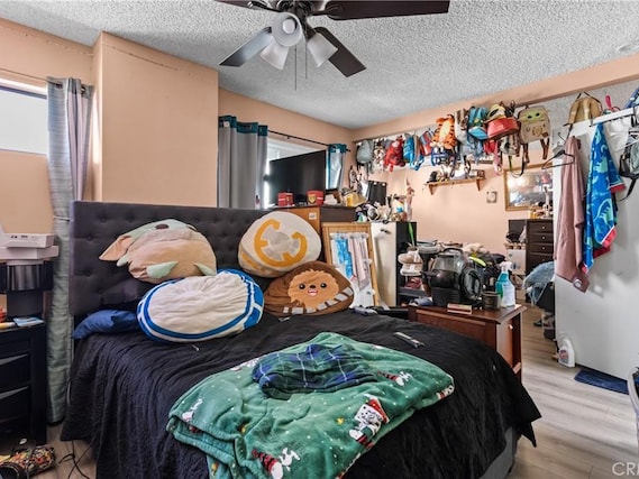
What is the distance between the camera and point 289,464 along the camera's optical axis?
0.72m

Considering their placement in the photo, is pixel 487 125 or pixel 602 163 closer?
pixel 602 163

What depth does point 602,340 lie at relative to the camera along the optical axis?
105 inches

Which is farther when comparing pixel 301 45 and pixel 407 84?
pixel 407 84

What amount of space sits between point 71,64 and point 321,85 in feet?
6.79

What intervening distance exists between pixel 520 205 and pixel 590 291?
3.26 metres

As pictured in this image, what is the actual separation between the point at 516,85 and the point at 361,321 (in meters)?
3.05

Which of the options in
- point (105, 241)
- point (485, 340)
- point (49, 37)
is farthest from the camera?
point (49, 37)

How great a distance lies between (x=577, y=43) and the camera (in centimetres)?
257

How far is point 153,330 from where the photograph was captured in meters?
1.48

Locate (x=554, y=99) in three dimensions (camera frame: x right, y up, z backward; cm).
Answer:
(237, 141, -331)

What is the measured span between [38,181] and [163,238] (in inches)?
47.1

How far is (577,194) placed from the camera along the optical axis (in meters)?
2.70

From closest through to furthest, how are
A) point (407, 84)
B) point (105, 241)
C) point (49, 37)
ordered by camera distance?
1. point (105, 241)
2. point (49, 37)
3. point (407, 84)

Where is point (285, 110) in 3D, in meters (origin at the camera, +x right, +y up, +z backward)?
(-0.40, 1.55, -3.98)

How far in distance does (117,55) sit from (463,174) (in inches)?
215

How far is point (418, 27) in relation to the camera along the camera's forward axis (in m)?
2.39

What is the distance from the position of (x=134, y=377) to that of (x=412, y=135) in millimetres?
3938

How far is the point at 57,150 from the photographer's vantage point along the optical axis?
7.66 ft

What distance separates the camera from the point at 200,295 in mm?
1616

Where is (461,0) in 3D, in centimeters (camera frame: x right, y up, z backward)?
(90, 153, -211)

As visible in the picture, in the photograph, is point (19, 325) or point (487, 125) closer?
point (19, 325)

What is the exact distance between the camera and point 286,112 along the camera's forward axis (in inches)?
157
